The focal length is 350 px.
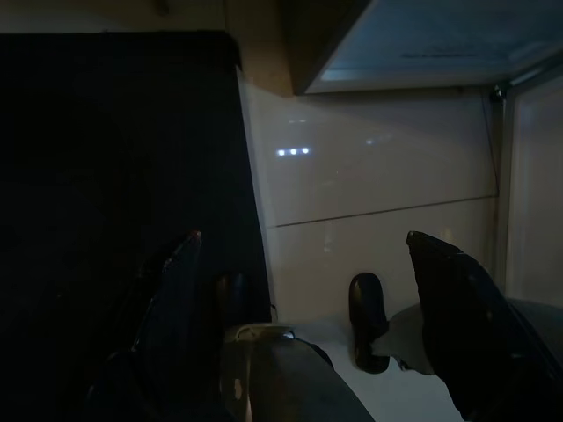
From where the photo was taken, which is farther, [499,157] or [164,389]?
[499,157]

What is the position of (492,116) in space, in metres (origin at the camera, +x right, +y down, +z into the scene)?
(0.479, -0.213, 0.792)

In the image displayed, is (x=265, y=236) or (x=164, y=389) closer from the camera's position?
(x=164, y=389)

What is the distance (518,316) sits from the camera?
0.237 ft

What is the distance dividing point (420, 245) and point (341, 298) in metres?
0.591

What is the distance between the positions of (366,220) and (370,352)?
0.247 metres

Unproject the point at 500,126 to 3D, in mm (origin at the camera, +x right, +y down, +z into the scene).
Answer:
(482, -185, 765)

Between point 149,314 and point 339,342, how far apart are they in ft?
2.115

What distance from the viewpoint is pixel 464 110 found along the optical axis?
0.776 meters

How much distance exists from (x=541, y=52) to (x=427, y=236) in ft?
2.493

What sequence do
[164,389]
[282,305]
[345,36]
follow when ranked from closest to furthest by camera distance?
1. [164,389]
2. [345,36]
3. [282,305]

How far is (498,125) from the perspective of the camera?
2.523 ft

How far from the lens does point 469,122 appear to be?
2.542 feet

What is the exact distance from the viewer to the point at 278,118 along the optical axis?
66.3 cm

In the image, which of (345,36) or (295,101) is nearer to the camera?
(345,36)

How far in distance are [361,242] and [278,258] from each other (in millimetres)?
168

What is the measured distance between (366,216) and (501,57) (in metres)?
0.397

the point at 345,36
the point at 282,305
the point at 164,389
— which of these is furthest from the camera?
the point at 282,305

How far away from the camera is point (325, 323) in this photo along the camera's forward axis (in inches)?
25.83

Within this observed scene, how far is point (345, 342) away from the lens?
2.175 feet

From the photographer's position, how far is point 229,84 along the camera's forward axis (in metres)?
0.641

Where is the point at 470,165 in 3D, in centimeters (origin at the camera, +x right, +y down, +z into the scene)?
(41.2, -9.7, 76.1)

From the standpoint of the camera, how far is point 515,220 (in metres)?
0.720
